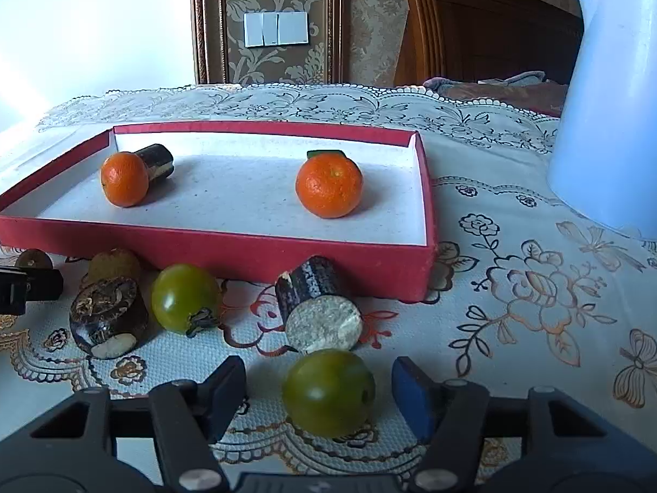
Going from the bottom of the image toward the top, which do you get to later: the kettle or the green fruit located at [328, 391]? the kettle
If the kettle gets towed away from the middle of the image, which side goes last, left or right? left
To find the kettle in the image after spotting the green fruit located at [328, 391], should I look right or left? right
